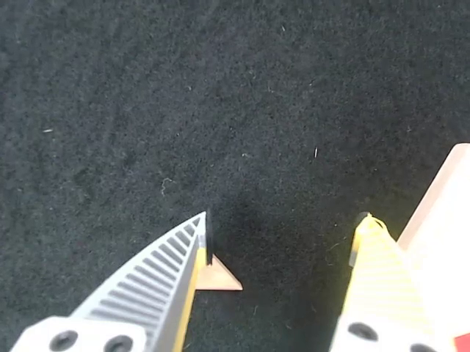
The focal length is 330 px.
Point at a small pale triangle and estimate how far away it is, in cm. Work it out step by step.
Pixel: (218, 277)
Edge pixels: (219, 260), (219, 289)
Size in the image = 289 - 260 = 29 px
Real size ≈ 1.3 cm
Depth = focal length · real size / size in the image = 330 · 1.3 / 29 = 14.8 cm
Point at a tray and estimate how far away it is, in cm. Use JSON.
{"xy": [448, 213], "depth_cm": 15.2}
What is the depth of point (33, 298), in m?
0.14
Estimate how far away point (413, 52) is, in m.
0.15
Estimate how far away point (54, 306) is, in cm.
14.0
